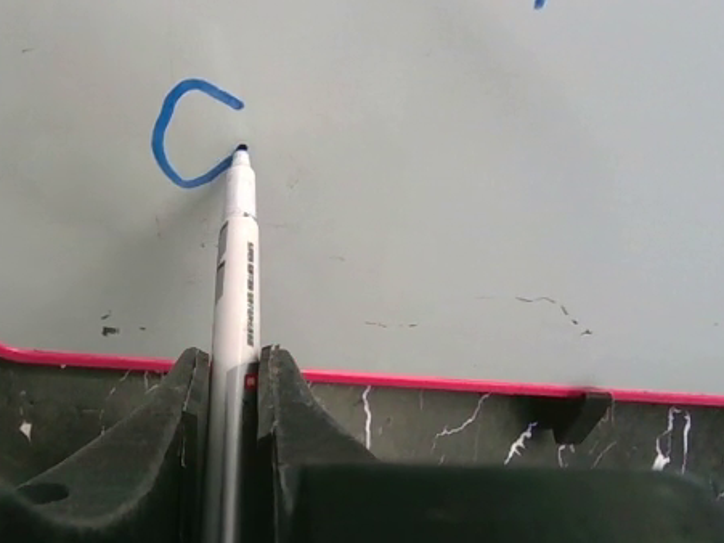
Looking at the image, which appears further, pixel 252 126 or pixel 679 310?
pixel 679 310

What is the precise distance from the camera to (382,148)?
203mm

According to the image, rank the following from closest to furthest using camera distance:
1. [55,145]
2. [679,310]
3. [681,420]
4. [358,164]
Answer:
1. [55,145]
2. [358,164]
3. [679,310]
4. [681,420]

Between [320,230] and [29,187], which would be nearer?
[29,187]

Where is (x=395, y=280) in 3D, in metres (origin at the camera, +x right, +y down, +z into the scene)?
(0.011, 0.003, 0.243)

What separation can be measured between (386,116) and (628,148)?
0.252 feet

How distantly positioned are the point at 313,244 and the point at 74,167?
78mm

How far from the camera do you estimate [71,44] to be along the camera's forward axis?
0.535ft

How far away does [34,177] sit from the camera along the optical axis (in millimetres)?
187

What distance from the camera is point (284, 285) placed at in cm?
23.5

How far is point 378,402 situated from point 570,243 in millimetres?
109

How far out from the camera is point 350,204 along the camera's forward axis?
8.48 inches

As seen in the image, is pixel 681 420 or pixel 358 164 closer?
pixel 358 164

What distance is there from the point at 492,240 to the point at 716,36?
0.083 meters

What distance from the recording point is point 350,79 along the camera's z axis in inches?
7.29

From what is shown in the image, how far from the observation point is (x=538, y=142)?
0.695 ft

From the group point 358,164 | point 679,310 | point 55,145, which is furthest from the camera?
point 679,310

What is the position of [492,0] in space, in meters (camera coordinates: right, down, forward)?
(0.031, -0.067, 0.178)

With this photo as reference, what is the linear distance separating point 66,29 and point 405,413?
21.1 centimetres

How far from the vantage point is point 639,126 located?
0.214 metres

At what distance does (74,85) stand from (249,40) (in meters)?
0.046

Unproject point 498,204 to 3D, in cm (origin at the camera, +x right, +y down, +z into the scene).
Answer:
(4.2, -2.1, 22.6)

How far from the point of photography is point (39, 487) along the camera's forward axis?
2.86 inches
